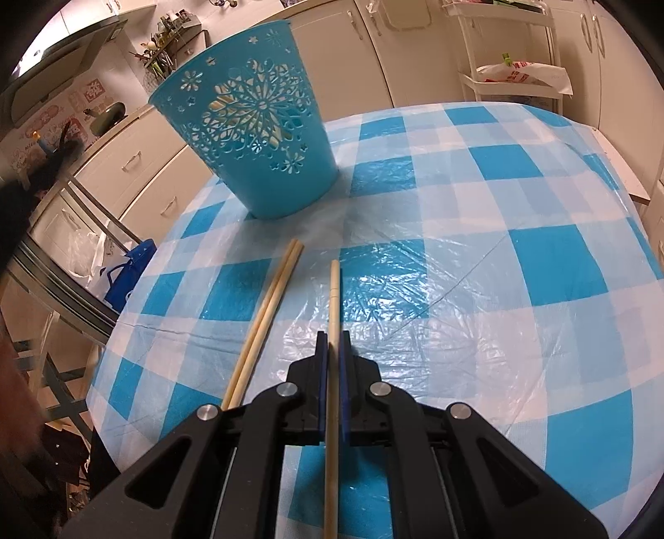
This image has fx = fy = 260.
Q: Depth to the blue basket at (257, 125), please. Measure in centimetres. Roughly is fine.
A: 15cm
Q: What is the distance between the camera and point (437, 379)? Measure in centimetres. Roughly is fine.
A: 10cm
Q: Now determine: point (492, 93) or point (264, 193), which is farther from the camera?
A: point (492, 93)
